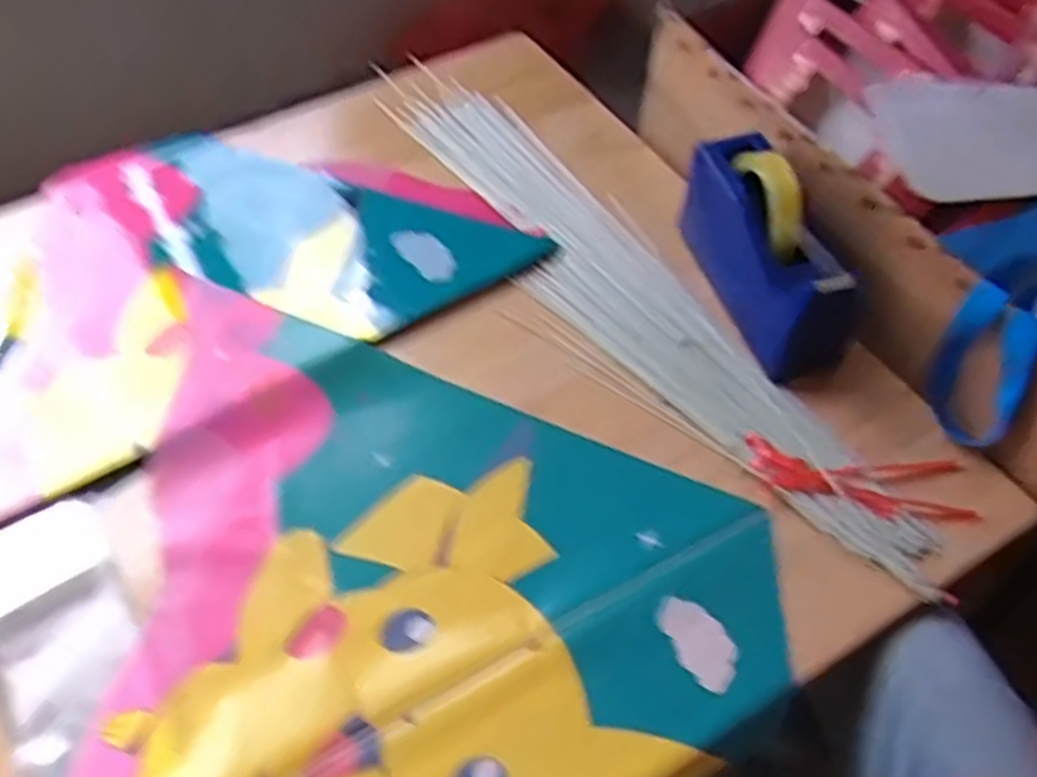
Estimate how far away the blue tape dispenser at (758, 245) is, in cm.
71.6
